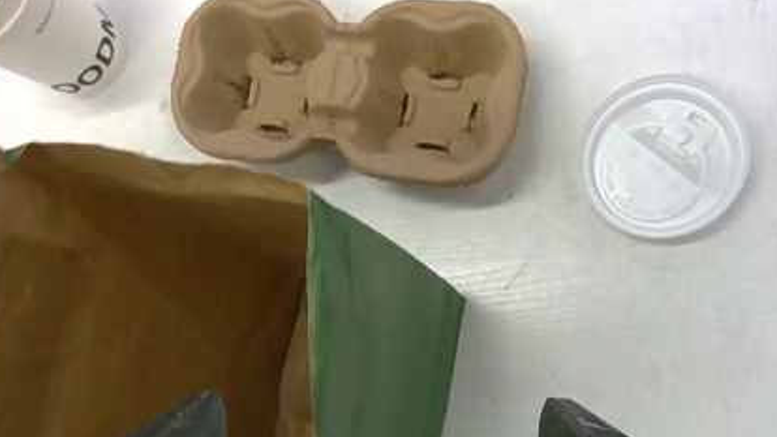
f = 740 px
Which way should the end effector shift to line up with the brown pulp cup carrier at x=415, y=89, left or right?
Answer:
Right, that's it.
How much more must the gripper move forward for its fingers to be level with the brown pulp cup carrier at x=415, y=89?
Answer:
Estimated 32.4 cm.
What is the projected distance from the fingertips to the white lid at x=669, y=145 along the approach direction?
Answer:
26.9 cm ahead.
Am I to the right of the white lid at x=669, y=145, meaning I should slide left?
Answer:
No.
